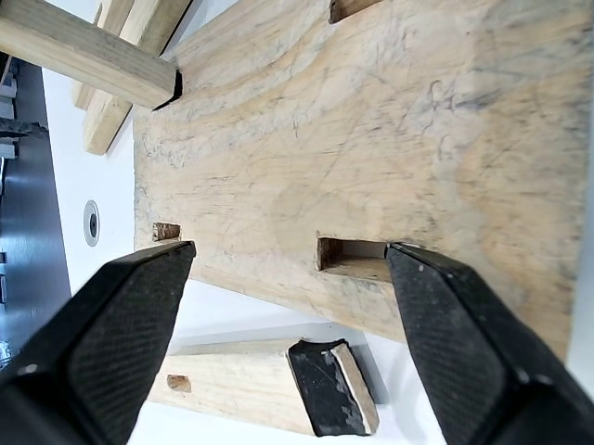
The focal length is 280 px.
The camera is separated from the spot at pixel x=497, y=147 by 0.08 metres.
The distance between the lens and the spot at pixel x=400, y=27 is 0.09 metres.
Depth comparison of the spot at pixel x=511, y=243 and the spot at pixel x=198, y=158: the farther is the spot at pixel x=198, y=158.
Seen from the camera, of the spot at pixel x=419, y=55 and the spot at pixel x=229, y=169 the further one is the spot at pixel x=229, y=169.
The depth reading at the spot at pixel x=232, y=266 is 0.14 metres.
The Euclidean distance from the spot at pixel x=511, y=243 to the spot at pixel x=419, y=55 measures 0.06 metres.
